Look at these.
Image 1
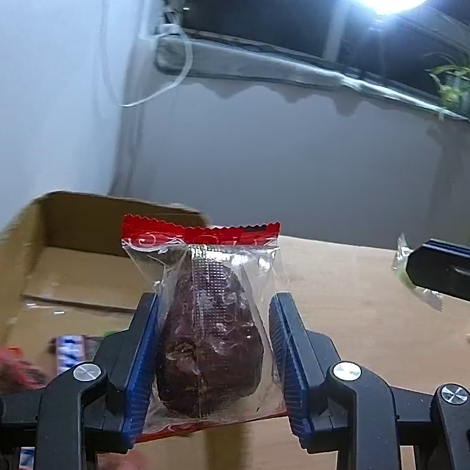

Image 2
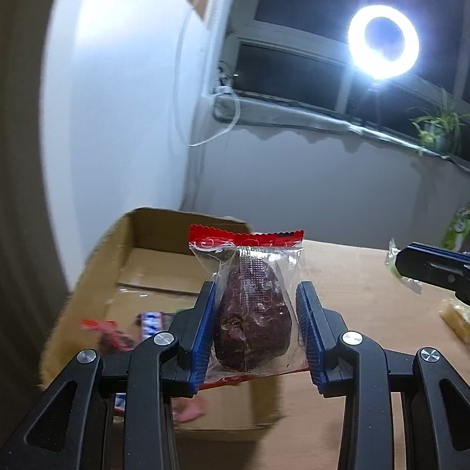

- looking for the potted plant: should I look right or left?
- right
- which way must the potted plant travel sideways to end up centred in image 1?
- left
